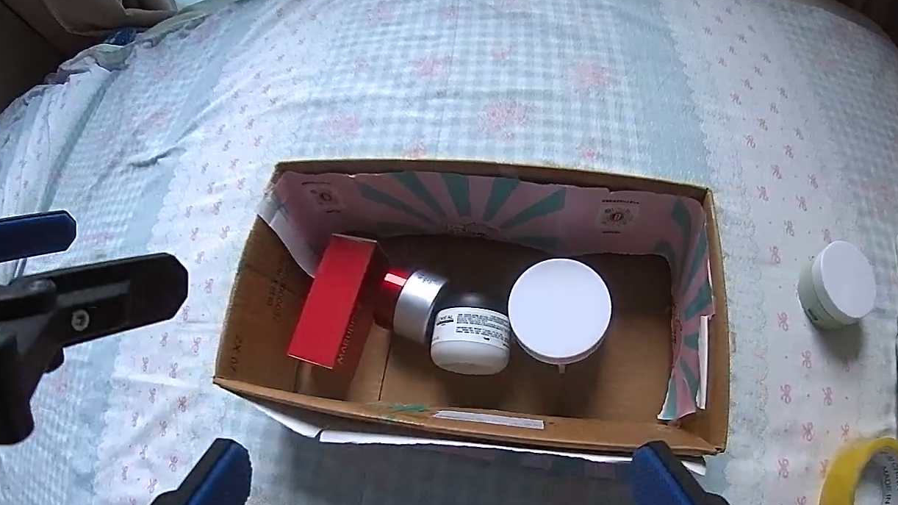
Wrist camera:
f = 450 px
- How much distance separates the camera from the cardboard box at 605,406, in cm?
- 30.1 cm
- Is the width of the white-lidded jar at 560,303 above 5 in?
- no
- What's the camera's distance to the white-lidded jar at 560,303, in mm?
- 279 mm
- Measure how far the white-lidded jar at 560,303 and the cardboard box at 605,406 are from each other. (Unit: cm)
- 8.5 cm
